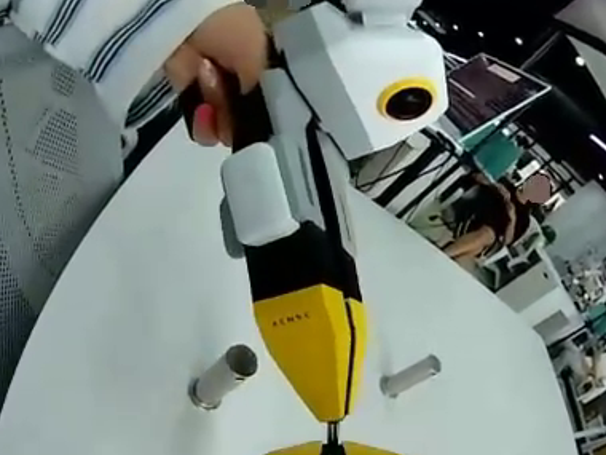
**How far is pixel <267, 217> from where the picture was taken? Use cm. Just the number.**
10.4

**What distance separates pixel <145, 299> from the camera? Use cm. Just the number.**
23.1

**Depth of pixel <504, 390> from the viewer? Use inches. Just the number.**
18.9

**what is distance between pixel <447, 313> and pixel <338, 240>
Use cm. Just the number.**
45.1

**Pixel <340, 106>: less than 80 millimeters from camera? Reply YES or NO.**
NO

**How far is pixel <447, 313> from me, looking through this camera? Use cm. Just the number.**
51.4

